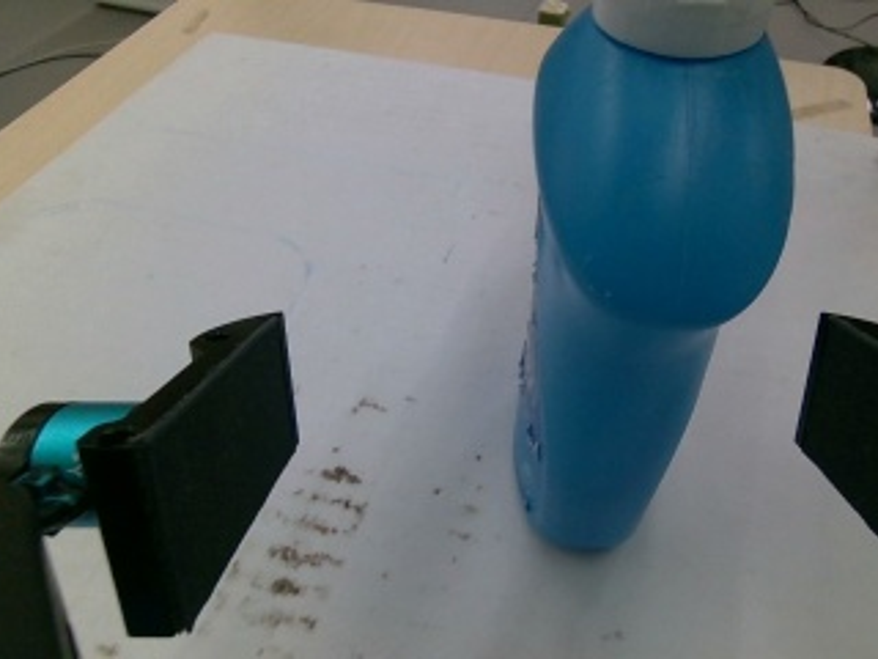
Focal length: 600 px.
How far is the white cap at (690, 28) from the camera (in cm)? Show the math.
Physical size: about 2.8 cm
Edge pixels: (604, 28), (764, 28)
Apparent size = 764 - 604 = 160 px
Distance = focal length * physical size / apparent size = 600 * 2.8 / 160 = 10.5 cm
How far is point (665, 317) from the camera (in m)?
0.11
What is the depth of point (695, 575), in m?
0.21
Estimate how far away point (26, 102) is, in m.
1.48
